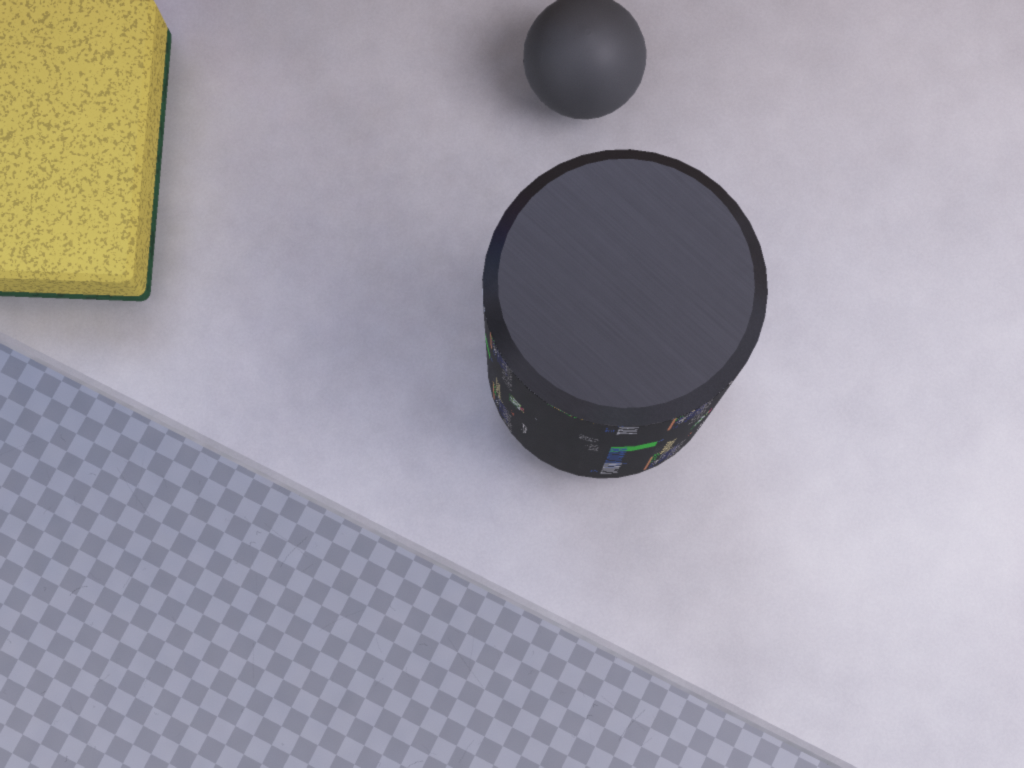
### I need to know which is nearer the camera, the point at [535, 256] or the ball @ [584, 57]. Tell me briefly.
The closer one is the point at [535, 256].

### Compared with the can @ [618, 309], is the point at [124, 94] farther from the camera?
yes

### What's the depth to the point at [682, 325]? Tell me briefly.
Looks like 41.1 centimeters.

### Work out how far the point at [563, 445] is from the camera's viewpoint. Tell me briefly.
46.1 centimeters from the camera.

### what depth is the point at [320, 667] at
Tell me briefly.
Looks like 117.0 centimeters.

